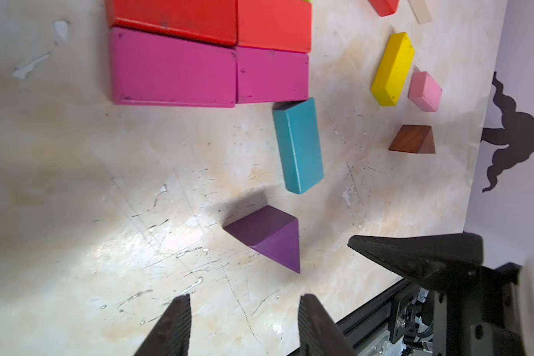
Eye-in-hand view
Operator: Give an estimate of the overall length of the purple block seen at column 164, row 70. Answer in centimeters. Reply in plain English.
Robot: Measured along its longest side, the purple block seen at column 164, row 70 is about 6 cm.
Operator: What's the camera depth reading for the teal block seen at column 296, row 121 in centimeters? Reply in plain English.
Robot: The estimated depth of the teal block seen at column 296, row 121 from the camera is 17 cm.
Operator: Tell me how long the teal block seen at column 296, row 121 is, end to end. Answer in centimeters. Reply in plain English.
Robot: Measured along its longest side, the teal block seen at column 296, row 121 is about 6 cm.
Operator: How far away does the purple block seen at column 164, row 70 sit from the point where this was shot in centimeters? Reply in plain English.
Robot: The purple block seen at column 164, row 70 appears at a camera distance of 12 cm.
